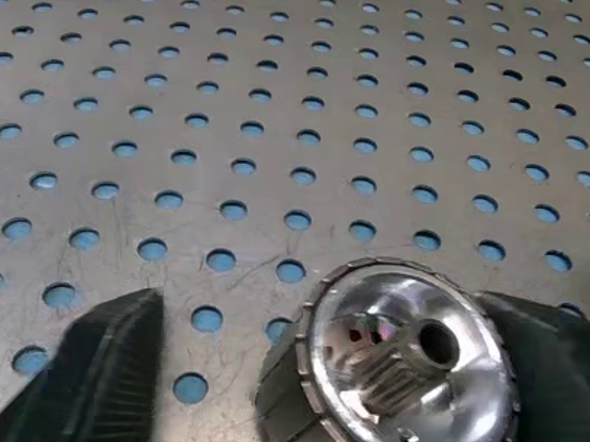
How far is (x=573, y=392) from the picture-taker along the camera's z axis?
75 mm

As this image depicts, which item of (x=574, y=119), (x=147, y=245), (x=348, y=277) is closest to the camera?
(x=348, y=277)

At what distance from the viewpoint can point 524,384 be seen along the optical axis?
8.8cm

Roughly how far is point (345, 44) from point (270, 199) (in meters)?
0.08

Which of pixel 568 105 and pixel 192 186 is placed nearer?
pixel 192 186

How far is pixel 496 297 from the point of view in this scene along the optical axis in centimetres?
10.3

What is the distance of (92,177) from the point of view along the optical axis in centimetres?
13.3

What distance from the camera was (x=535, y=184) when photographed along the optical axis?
0.503 ft

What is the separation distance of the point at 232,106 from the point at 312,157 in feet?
0.09

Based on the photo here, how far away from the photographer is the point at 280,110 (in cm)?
15.9

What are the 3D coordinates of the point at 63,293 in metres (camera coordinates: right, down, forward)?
(-0.047, 0.015, 0.111)

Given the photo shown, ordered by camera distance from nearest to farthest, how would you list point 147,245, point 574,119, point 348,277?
point 348,277 < point 147,245 < point 574,119

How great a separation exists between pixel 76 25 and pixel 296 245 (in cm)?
10.8

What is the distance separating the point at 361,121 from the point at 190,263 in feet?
0.22

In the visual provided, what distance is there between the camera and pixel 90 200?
12.8cm

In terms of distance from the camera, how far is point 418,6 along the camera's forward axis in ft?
0.70

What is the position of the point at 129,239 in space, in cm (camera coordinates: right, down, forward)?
(-3.6, 0.4, 12.2)

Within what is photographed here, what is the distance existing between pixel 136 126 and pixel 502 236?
3.74 inches

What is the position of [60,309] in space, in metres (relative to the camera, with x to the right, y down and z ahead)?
(-0.046, 0.017, 0.108)

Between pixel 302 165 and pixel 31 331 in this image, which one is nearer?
pixel 31 331

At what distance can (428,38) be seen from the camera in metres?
0.20

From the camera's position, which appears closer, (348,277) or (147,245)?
(348,277)

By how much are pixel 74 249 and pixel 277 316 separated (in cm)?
4.6
